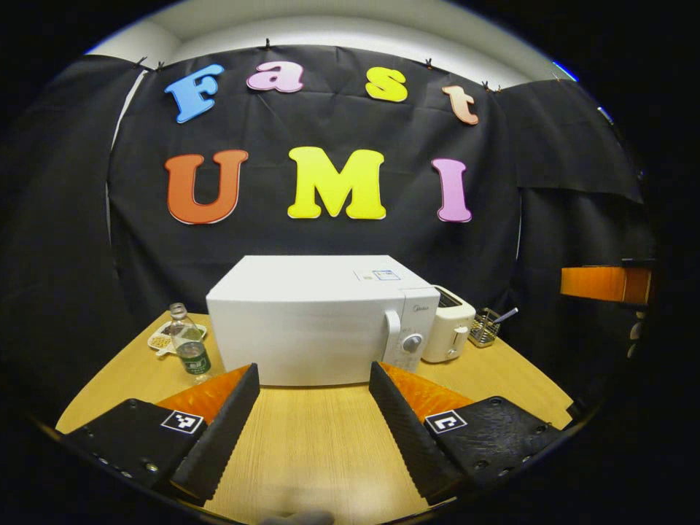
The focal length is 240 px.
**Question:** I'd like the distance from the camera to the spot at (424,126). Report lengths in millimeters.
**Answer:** 754 millimeters

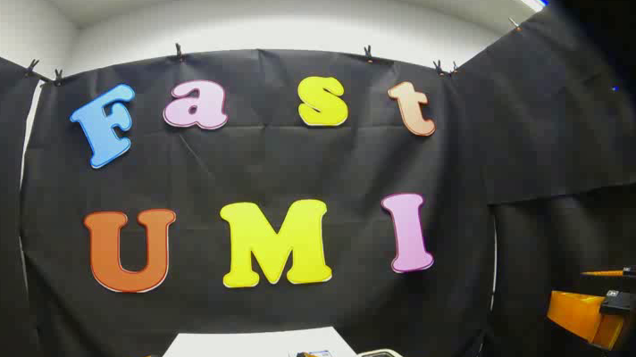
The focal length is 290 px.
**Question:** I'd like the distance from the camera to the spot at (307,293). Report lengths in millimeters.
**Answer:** 795 millimeters

